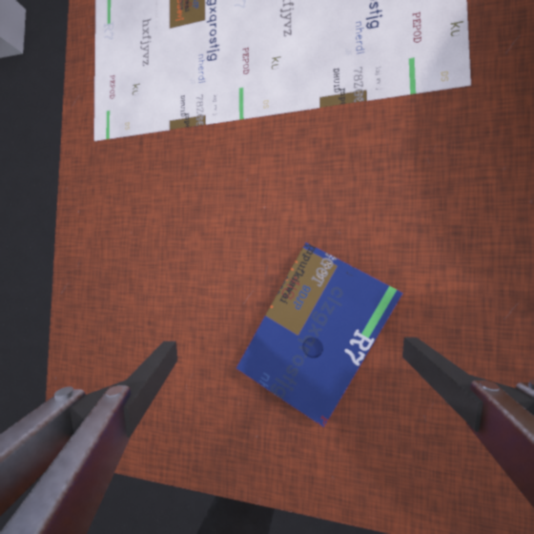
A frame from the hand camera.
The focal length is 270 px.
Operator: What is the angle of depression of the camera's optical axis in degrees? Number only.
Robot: 77
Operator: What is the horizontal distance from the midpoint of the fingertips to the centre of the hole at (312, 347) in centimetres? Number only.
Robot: 1.7
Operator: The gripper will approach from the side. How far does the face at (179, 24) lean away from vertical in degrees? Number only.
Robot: 90
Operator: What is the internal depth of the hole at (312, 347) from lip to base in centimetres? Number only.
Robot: 0.5
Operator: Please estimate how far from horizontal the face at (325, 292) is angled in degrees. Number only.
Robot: 0
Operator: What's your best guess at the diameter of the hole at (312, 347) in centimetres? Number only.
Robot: 1.4
